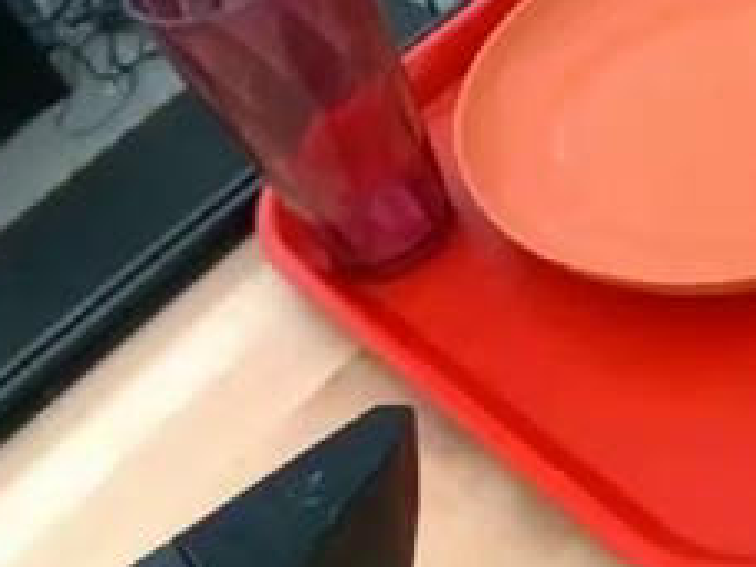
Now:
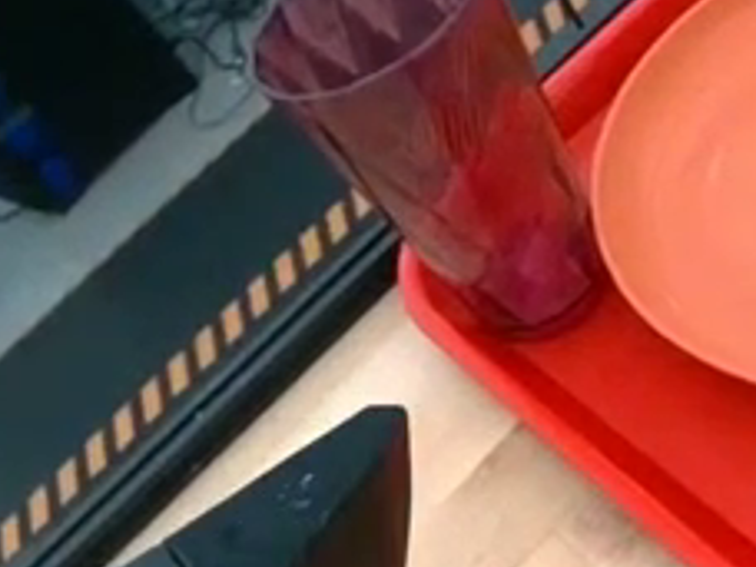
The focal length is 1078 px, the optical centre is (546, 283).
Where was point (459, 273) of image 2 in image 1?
[315, 213]
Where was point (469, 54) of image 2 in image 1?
[332, 0]
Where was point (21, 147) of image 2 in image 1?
out of view
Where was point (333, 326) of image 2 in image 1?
[191, 268]
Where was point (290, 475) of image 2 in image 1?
on the gripper
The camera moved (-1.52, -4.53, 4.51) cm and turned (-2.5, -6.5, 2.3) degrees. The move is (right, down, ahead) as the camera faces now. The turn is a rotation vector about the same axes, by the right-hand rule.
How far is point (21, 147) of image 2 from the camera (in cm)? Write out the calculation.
Match in image 1: out of view, so can't triangulate
Depth ≈ 250.1 cm
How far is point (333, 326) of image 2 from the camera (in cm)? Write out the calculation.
Match in image 1: (191, 268)
Lens distortion: small
Corrected for the turn = (191, 268) rotated by (2.5, 6.5, -2.3) degrees = (321, 233)
Parallax in y = 233 - 326 = -93 px
Pixels from centre = 233 - 283 = -50 px
Depth = (focal length × move down - pixels from centre × move ahead) / parallax = (1078 × (-4.53) - (-50) × 4.51) / (-93) = (-4883.34 - (-225.5)) / (-93) = -4657.84 / (-93) = 50.1 cm
